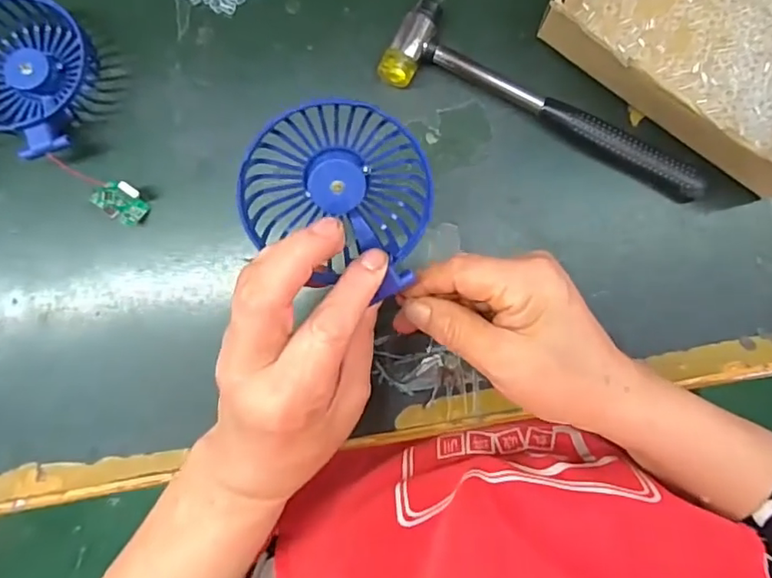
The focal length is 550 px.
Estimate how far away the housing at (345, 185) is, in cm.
27.2
